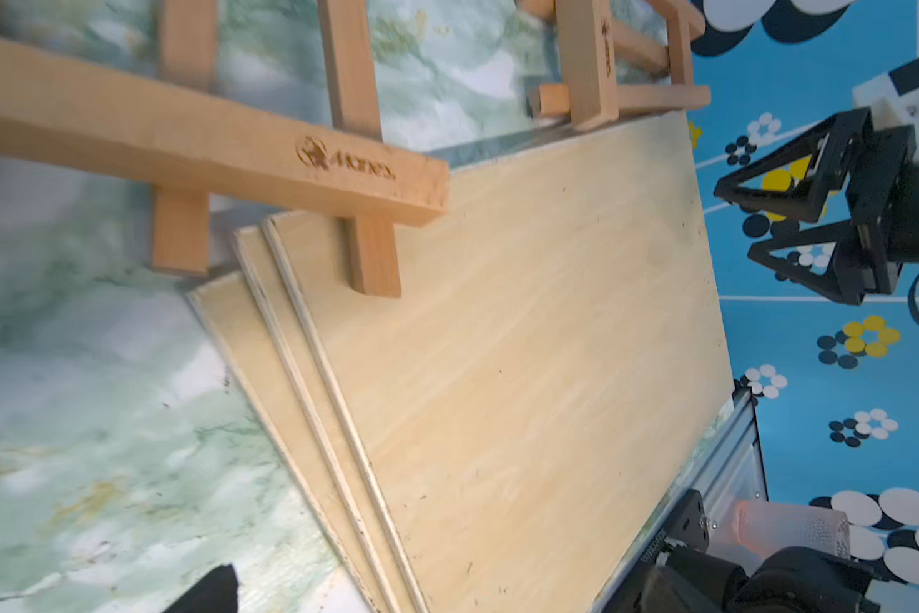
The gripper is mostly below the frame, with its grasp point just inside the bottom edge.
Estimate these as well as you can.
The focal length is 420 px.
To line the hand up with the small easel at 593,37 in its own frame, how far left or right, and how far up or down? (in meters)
0.116 to the right, 0.141 up
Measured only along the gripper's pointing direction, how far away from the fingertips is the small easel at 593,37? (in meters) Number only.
0.303
